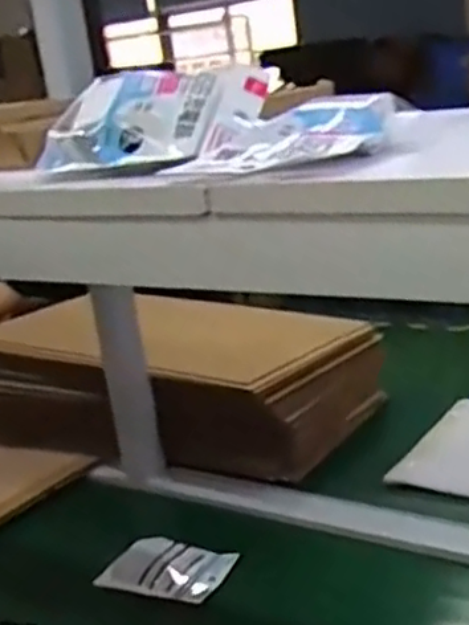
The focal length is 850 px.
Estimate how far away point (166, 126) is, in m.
0.497
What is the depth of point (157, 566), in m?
0.932
